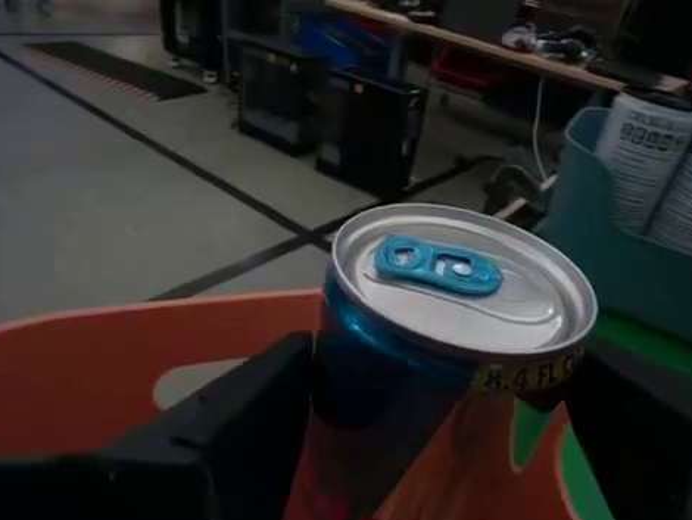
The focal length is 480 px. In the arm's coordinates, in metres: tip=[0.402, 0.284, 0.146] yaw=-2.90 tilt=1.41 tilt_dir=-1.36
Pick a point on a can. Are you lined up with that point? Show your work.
Can: pixel (446, 318)
Going straight down, the gripper lands at: (431, 352)
Offset right in the picture ≈ -0.003 m
Offset up in the picture ≈ -0.016 m (measured in the arm's xy plane; from this camera angle, the point appears above the landing spot)
Picture right, in the arm's axes = (cos(yaw), sin(yaw)) = (cos(-2.90), sin(-2.90)) = (-0.971, -0.239)
Picture up, in the arm's axes = (-sin(yaw), cos(yaw)) = (0.239, -0.971)
Move = offset right × picture right + offset up × picture up = -0.003 × (-0.971, -0.239) + (-0.016) × (0.239, -0.971) = (-0.001, 0.016) m
Target = tip + move = (0.402, 0.284) + (-0.001, 0.016) = (0.401, 0.300) m
Distance to move = √((-0.001)² + 0.016²) = 0.016 m
Lined up (within 0.02 m)? 0.016 < 0.02, so yes
